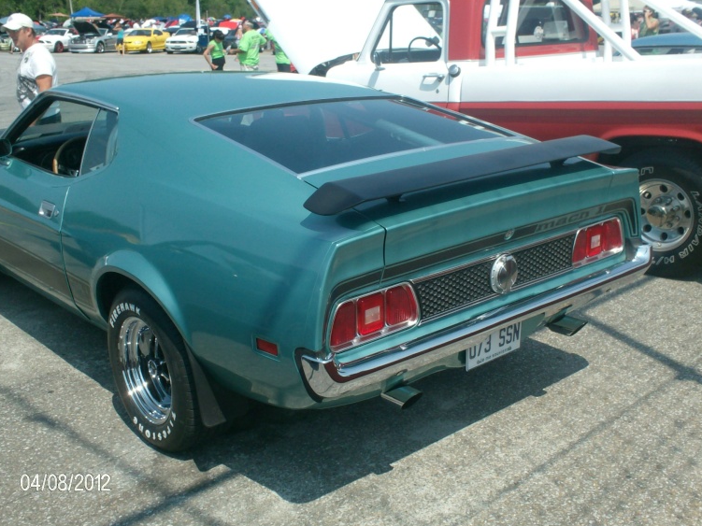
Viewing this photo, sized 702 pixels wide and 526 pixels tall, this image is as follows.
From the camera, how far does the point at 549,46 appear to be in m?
6.93

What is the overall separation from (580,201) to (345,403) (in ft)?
4.38

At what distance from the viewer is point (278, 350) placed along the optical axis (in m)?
2.68

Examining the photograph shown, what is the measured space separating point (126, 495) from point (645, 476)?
204 centimetres

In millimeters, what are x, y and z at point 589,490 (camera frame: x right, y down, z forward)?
(920, 880, 3041)

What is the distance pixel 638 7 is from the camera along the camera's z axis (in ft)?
37.9

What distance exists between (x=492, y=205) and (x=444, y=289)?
1.20ft

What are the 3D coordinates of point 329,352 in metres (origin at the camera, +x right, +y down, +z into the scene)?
(-0.07, 0.30, 2.63)

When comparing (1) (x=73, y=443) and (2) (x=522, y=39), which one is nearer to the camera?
(1) (x=73, y=443)

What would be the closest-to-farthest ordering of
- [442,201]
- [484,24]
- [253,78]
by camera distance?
[442,201] < [253,78] < [484,24]

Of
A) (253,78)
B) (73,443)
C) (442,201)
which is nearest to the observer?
(442,201)

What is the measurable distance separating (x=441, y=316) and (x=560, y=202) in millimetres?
736

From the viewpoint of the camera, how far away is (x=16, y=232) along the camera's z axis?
13.6 ft

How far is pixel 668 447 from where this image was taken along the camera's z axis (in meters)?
3.33

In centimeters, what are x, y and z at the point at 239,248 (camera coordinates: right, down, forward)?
(-40, -5, 282)

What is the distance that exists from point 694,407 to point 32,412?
10.2ft

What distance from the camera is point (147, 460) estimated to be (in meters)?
3.33

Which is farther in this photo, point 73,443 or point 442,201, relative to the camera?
point 73,443

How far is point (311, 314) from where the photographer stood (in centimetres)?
258

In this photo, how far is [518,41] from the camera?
6.76 meters

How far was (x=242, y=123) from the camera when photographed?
3.47m

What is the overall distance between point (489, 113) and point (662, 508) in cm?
376

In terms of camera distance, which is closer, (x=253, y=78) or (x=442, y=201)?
(x=442, y=201)
